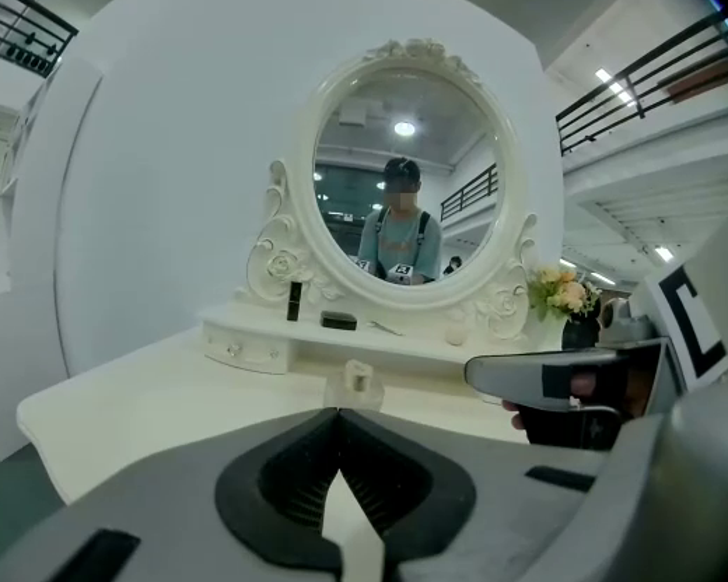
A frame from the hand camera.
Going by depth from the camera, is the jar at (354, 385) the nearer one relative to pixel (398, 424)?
No
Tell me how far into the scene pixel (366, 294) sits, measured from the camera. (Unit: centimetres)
Around 42.6 centimetres
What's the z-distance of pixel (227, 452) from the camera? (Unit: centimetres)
Around 5.2 centimetres
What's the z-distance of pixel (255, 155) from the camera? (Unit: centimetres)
Around 40.5 centimetres
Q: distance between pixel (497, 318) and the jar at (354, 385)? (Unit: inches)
Around 15.7 inches
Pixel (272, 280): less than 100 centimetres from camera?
Yes
